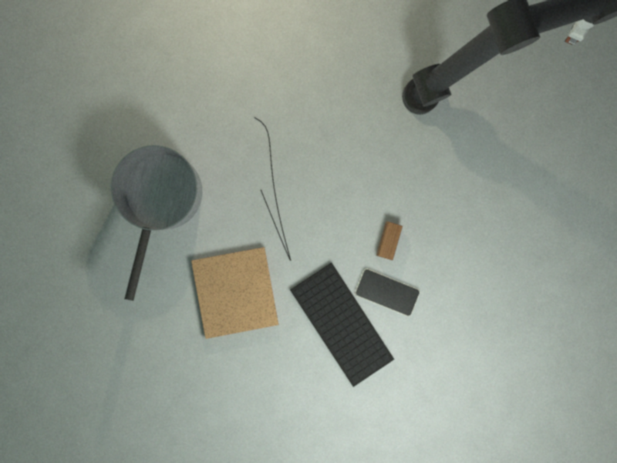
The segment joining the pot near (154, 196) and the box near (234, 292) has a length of 1.0 ft.
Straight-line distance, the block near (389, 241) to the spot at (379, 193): 0.4 ft.
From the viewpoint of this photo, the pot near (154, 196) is 4.5 ft away.
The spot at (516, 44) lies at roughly 3.1 ft from the camera.
